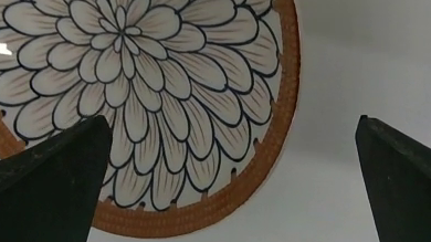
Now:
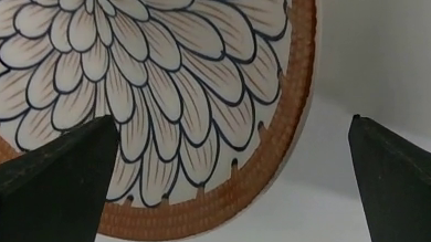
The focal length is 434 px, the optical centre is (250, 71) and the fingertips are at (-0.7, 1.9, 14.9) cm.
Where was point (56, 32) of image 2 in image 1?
[85, 66]
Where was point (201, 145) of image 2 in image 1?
[205, 159]
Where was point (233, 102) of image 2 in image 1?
[233, 124]
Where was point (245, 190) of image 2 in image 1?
[243, 191]
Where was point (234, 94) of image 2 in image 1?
[234, 117]
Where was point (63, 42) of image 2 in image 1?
[90, 74]
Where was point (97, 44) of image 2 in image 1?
[121, 77]
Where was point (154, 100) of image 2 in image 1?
[165, 122]
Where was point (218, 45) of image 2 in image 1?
[222, 80]
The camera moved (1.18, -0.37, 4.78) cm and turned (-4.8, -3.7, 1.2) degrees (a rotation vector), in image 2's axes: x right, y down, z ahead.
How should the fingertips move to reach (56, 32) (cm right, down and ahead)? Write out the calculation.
Match in image 1: (85, 66)
Lens distortion: small
Without the rotation = (85, 66) rotated by (4.8, 3.7, -1.2) degrees = (115, 33)
Parallax in x = 115 − 56 = 59 px
Pixels from centre = 115 − 250 = -135 px
Depth = (focal length × move right − pixels from centre × move ahead) / parallax = (434 × 1.18 − (-135) × 4.78) / 59 = (512.12 − (-645.3)) / 59 = 1157.42 / 59 = 19.6 cm
Right of the camera = (x − centre x) × depth / focal length = (56 − 250) × 19.6 / 434 = -8.8 cm
Down from the camera = (y − centre y) × depth / focal length = (32 − 71) × 19.6 / 434 = -1.8 cm
From the fingertips = (right, down, depth) − fingertips = (-8.8, -1.8, 19.6) − (-0.7, 1.9, 14.9) = (-8.1, -3.7, 4.7) cm
Between the fingers? no
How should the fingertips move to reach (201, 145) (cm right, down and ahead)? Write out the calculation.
Match in image 1: (205, 159)
Lens distortion: small
Without the rotation = (205, 159) rotated by (4.8, 3.7, -1.2) degrees = (235, 122)
Parallax in x = 235 − 201 = 34 px
Pixels from centre = 235 − 250 = -15 px
Depth = (focal length × move right − pixels from centre × move ahead) / parallax = (434 × 1.18 − (-15) × 4.78) / 34 = (512.12 − (-71.7)) / 34 = 583.82 / 34 = 17.2 cm
Right of the camera = (x − centre x) × depth / focal length = (201 − 250) × 17.2 / 434 = -1.9 cm
Down from the camera = (y − centre y) × depth / focal length = (145 − 71) × 17.2 / 434 = 2.9 cm
From the fingertips = (right, down, depth) − fingertips = (-1.9, 2.9, 17.2) − (-0.7, 1.9, 14.9) = (-1.2, 1.0, 2.3) cm
Between the fingers? no
